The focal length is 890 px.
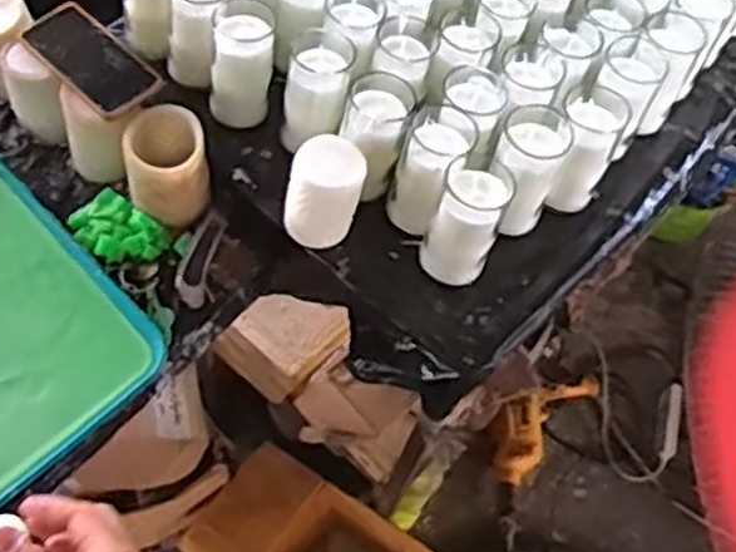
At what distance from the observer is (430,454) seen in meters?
1.313

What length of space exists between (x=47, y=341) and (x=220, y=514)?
1.773 ft

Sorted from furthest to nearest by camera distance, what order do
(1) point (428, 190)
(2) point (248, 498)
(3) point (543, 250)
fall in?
(2) point (248, 498), (3) point (543, 250), (1) point (428, 190)

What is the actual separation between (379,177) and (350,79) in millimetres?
106

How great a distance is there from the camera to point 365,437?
3.882 ft

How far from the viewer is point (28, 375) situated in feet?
2.765

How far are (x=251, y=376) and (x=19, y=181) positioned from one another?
0.438 metres

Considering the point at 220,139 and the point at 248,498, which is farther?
the point at 248,498

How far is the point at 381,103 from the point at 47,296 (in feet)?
1.273

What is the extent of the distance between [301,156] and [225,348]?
1.523ft

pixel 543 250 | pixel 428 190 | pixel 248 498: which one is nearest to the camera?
pixel 428 190

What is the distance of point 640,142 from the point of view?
103.5 cm

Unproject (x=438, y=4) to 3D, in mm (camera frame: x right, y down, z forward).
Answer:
(74, -291, 943)

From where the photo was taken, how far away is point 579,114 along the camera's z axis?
2.913ft

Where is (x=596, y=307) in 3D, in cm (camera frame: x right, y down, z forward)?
(43.1, 5.8, 173.8)

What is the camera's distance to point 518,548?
1490mm

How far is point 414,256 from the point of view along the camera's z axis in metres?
0.919

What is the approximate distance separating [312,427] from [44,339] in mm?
416

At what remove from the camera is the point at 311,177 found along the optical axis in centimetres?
83.6

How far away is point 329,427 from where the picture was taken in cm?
117.3

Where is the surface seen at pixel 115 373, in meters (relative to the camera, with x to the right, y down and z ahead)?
(-0.243, 0.092, 0.846)

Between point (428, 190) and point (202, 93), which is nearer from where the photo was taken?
point (428, 190)
